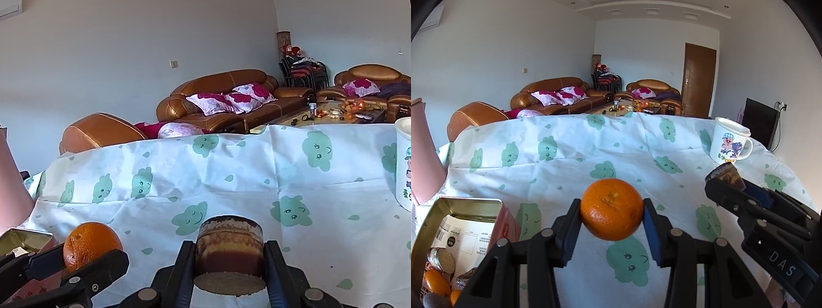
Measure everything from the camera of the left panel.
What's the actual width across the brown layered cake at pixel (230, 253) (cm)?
3.1 centimetres
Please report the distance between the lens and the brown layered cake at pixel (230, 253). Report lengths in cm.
10.2 centimetres
